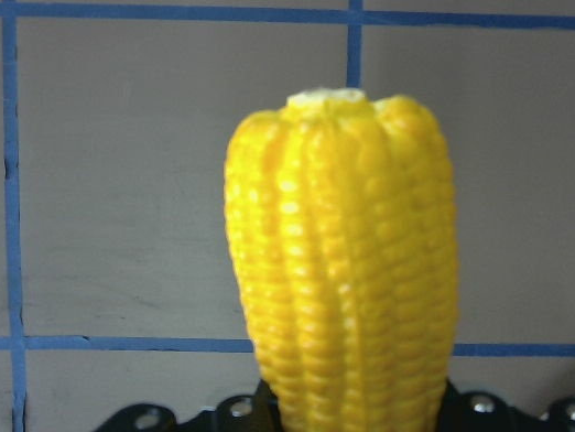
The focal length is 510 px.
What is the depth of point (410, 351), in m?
0.105
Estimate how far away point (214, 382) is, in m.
0.374
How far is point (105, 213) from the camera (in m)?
0.362
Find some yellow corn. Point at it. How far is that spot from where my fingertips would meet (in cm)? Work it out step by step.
Where the fingertips would meet: pixel (345, 361), depth ≈ 16.0 cm
Yellow corn: pixel (340, 192), depth ≈ 9.6 cm
Ahead = object depth − fingertip depth = 9.6 − 16.0 = -6.4 cm
Right of the fingertips ≈ -0.6 cm
Down from the fingertips ≈ -5.5 cm
Distance = √(ahead² + right² + down²) = √((-6.4)² + (-0.6)² + (-5.5)²) = 8.5 cm
